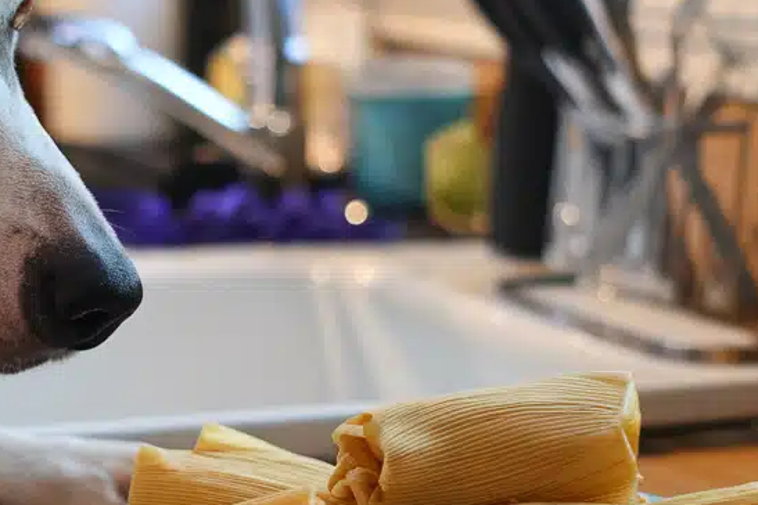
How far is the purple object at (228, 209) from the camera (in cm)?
175.2
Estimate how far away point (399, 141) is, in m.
1.892
